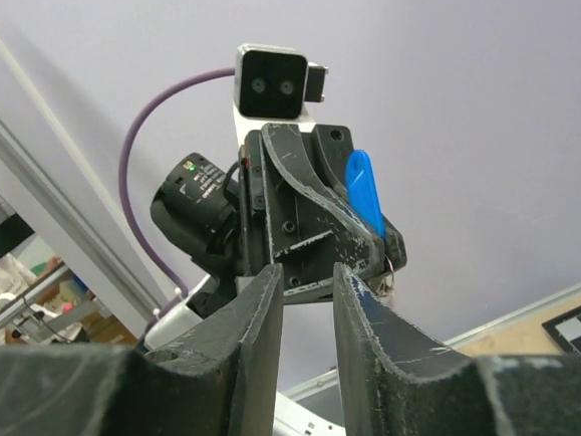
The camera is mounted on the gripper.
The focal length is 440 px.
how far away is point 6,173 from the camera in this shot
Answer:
around 0.711 meters
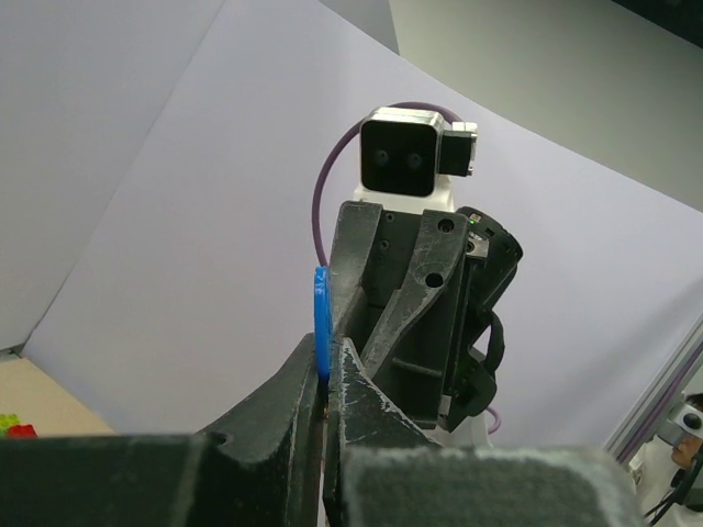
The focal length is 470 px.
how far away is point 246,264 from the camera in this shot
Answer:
around 0.908 meters
